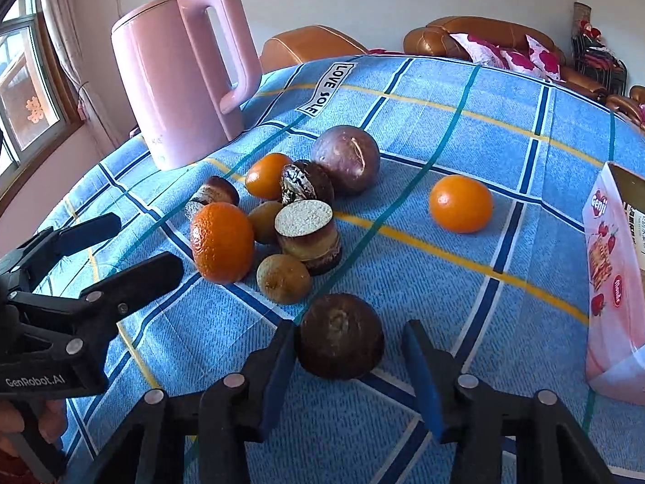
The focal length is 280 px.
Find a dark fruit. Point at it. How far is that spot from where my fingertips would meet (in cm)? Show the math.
Where the fingertips would meet: at (350, 331), depth ~ 12.9 cm
Dark fruit: at (340, 336), depth ~ 10.4 cm
Forward = object depth - fingertip depth = 10.4 - 12.9 = -2.5 cm
Right of the fingertips ~ -0.4 cm
Down from the fingertips ~ -0.5 cm
Total distance = sqrt(forward**2 + right**2 + down**2) = sqrt((-2.5)**2 + (-0.4)**2 + (-0.5)**2) = 2.6 cm
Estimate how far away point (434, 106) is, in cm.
23.3
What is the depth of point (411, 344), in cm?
10.2
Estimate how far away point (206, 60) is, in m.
0.22
